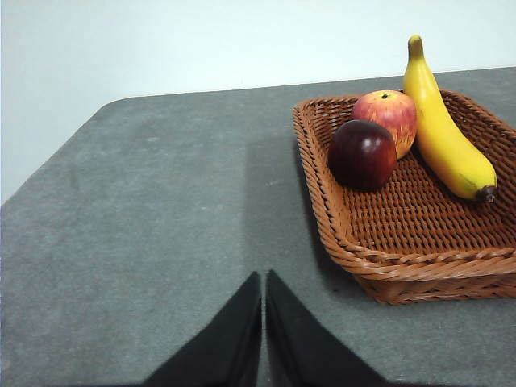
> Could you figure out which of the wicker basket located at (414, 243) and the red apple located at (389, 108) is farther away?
The red apple
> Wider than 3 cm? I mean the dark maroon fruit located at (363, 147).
Yes
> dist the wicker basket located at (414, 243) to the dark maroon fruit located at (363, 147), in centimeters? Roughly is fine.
~9 cm
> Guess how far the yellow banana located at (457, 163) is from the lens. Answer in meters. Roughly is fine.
~0.32 m
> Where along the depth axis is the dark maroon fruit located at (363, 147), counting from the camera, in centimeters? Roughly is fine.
~33 cm
